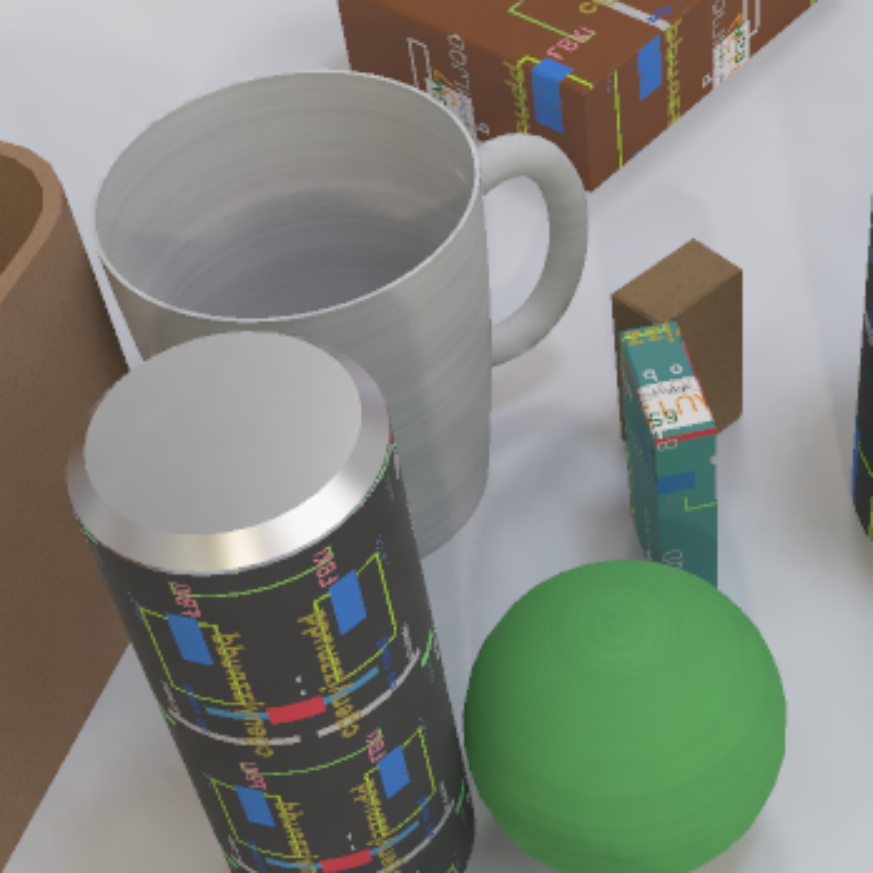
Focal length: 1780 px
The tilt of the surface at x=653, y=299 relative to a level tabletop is 1°.
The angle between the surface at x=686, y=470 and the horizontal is 90°.
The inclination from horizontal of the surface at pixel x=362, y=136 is 87°.
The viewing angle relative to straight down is 44°.
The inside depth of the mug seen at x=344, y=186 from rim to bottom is 0.088 m.
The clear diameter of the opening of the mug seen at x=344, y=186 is 0.083 m.
